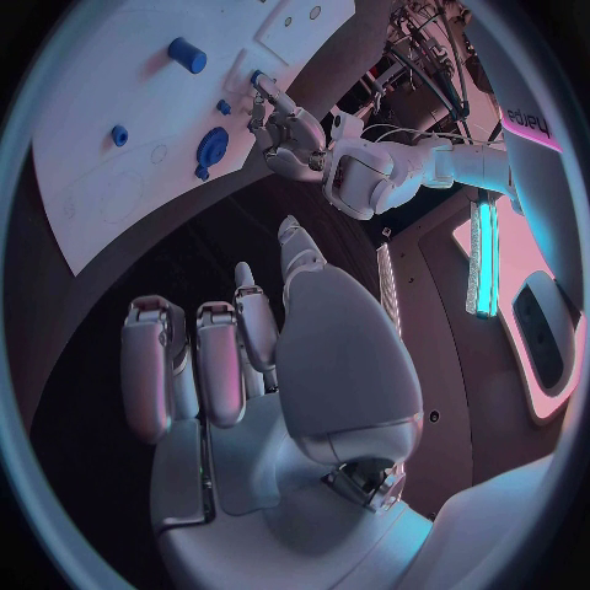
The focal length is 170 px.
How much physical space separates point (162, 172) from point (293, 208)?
3.717 ft

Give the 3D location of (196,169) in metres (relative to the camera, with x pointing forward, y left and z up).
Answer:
(0.226, 0.161, 0.173)

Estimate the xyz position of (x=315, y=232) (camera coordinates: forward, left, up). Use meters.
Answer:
(1.355, -0.212, 0.422)

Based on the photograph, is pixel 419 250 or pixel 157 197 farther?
pixel 419 250

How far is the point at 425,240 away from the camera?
1.818 meters

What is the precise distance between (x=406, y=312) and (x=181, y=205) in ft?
6.483

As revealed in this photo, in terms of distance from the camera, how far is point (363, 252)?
2.104m

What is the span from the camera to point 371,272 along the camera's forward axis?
2.097m

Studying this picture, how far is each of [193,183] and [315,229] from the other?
122.2cm

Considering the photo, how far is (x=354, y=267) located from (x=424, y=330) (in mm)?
903

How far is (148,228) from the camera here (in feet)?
0.719

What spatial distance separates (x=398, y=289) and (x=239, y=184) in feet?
6.685

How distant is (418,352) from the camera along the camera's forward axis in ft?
3.996

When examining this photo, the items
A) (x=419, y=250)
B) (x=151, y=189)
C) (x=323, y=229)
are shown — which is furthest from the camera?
(x=419, y=250)

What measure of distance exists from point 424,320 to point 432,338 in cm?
19.5

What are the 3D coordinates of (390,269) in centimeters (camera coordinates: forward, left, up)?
(211.9, -143.5, 29.3)

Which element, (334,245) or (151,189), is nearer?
(151,189)

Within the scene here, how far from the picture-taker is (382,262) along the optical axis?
7.689 ft

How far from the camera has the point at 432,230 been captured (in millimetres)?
1799

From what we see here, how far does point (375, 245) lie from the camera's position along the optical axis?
2.583m

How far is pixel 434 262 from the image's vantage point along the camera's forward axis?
153.7 cm

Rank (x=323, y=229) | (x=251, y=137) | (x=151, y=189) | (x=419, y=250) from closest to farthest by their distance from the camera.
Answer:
(x=151, y=189), (x=251, y=137), (x=323, y=229), (x=419, y=250)

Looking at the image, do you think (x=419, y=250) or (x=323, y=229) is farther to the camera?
(x=419, y=250)
